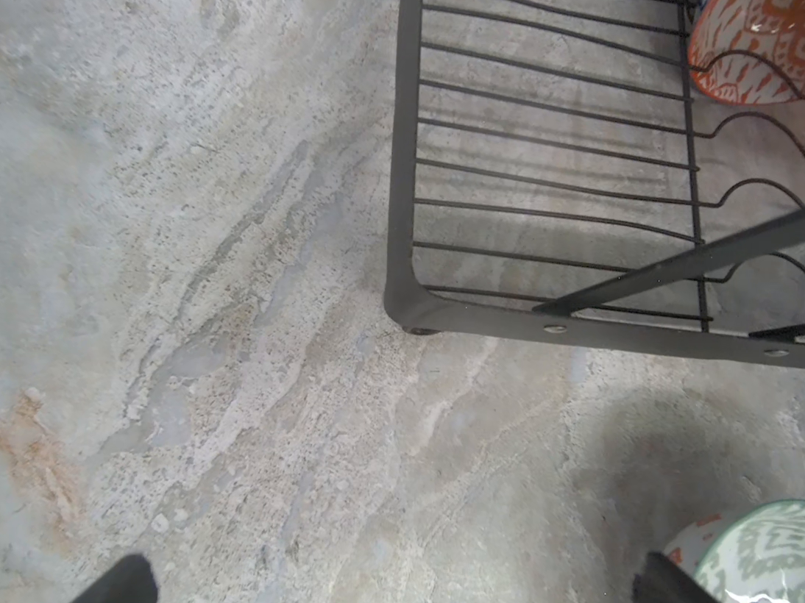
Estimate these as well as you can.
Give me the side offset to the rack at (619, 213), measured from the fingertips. For the rack at (619, 213): 11.6 cm to the right.
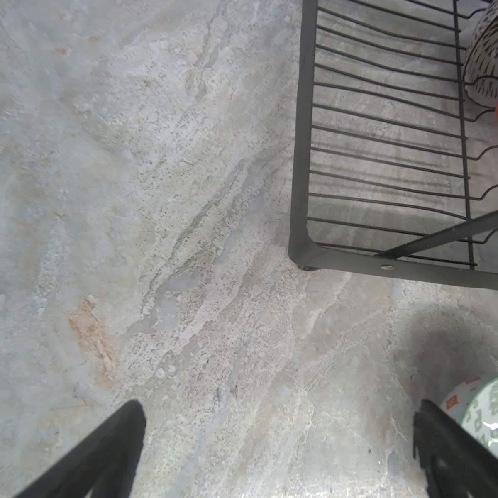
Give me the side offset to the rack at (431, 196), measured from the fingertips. For the rack at (431, 196): 13.8 cm to the right.
